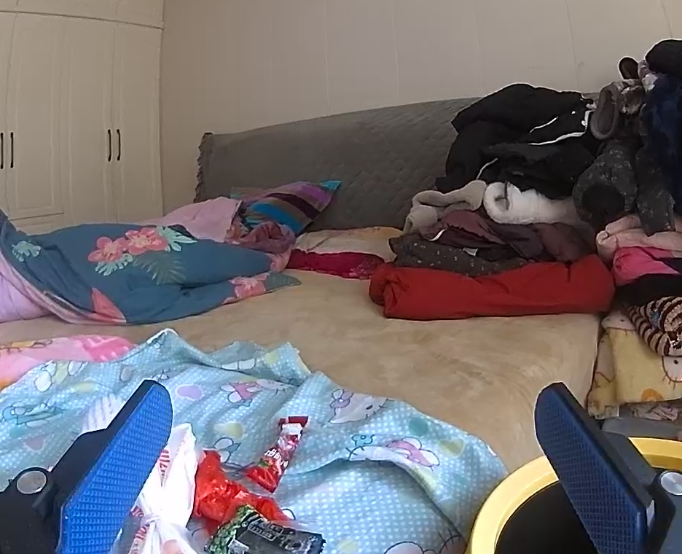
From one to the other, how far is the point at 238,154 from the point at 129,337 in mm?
1609

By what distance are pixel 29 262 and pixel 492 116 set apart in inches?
53.98

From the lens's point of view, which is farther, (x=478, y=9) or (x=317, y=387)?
(x=478, y=9)

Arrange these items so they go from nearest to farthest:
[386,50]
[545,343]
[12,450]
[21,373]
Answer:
[12,450] → [21,373] → [545,343] → [386,50]

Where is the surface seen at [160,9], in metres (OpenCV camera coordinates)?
(-1.427, -2.063, 2.831)

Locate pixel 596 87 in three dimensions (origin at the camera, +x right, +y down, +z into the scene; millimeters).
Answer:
(966, -715, 1384)

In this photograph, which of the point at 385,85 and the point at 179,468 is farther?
the point at 385,85

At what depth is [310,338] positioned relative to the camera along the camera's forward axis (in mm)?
837

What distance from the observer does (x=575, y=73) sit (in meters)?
1.422

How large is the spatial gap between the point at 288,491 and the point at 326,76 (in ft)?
6.941

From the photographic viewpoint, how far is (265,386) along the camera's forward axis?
0.580m

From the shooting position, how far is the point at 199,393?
0.553 meters

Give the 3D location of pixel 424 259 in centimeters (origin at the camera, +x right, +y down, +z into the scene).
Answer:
(18.6, -4.0, 98.8)

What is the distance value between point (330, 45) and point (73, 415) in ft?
6.879

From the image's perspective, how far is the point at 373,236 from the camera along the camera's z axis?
5.278 ft

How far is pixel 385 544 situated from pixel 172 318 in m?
0.831

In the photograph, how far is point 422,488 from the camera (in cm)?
36.3

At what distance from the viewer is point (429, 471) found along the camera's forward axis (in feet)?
1.182

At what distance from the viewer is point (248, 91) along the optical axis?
2446 millimetres

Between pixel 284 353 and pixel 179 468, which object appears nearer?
pixel 179 468

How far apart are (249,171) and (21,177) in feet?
5.116

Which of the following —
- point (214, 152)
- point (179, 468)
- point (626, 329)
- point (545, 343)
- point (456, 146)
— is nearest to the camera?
point (179, 468)

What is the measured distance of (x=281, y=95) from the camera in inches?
90.57
